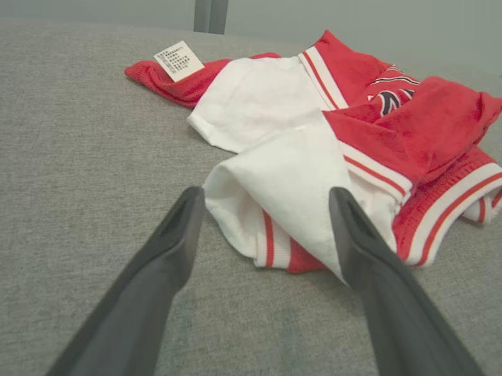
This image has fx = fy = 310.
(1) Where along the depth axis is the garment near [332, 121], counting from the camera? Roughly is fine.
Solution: Seen from the camera, the garment near [332, 121] lies at a depth of 18 centimeters.
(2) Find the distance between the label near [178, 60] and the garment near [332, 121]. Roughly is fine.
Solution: In the real scene, the label near [178, 60] and the garment near [332, 121] are separated by 12 centimeters, point to point.
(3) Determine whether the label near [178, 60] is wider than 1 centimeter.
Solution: Yes.
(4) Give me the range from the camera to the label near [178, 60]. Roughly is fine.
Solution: In this image, the depth of the label near [178, 60] is roughly 23 centimeters.
